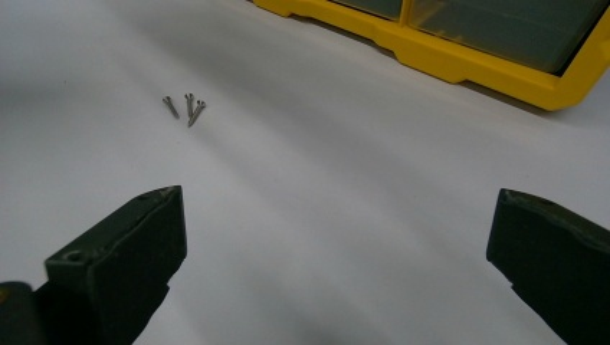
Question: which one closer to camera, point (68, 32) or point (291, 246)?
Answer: Point (291, 246)

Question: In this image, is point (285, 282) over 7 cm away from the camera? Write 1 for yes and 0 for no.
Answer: 1

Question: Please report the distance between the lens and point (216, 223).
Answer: 18.3 cm

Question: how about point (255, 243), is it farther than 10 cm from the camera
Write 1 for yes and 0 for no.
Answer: 1

